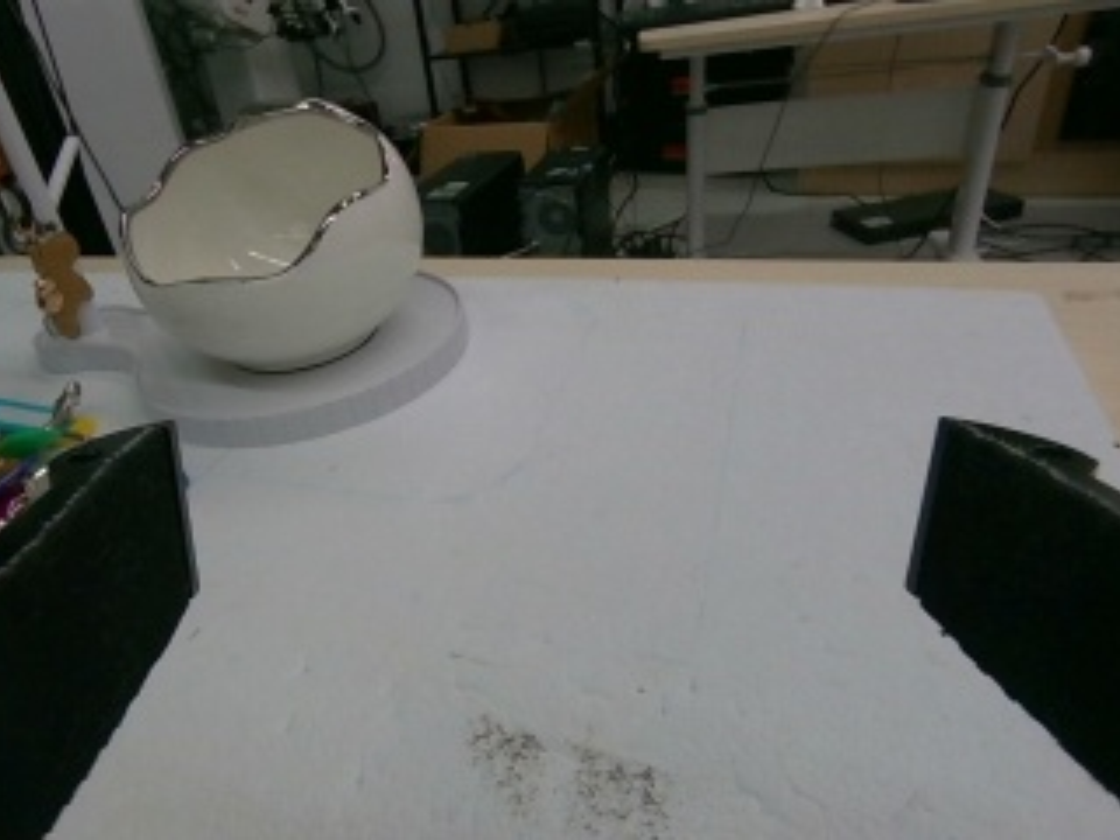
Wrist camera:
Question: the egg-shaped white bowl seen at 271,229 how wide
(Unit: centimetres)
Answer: Somewhere near 12.3cm.

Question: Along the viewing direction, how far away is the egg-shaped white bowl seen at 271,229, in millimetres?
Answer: It's about 391mm away.

